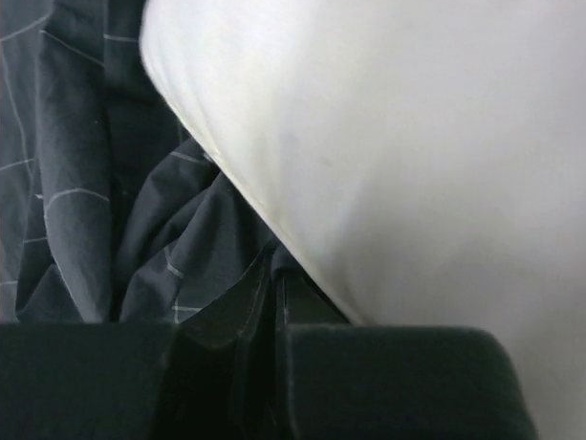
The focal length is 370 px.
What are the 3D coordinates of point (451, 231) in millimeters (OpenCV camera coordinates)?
(47, 3, 110)

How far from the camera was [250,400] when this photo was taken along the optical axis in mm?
65

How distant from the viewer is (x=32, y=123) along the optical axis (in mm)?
267

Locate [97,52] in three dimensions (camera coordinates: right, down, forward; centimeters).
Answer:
(-9.4, -8.1, 17.6)

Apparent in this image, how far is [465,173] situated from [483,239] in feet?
0.066

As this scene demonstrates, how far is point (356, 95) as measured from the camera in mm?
112

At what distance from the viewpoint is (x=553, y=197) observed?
0.101 m

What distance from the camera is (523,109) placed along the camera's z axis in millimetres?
102

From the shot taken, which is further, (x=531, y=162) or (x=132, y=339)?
(x=531, y=162)

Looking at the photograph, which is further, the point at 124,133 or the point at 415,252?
the point at 124,133

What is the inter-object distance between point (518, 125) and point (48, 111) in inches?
7.47

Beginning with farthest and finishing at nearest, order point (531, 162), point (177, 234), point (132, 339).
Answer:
point (177, 234)
point (531, 162)
point (132, 339)

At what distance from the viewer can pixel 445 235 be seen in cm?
11.1

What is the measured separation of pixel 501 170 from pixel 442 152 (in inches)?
0.67

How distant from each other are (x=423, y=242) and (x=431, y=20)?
6.5cm

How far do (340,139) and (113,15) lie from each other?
13.1cm

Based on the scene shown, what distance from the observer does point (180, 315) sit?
6.20 inches

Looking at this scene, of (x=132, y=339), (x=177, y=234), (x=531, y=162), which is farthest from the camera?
(x=177, y=234)

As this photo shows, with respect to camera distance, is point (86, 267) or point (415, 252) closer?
point (415, 252)

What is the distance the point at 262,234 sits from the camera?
154 mm

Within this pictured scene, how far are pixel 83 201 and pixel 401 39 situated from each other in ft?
0.478

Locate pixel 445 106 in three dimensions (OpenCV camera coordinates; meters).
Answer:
(0.045, -0.033, 0.107)

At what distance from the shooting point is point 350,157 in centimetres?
11.5
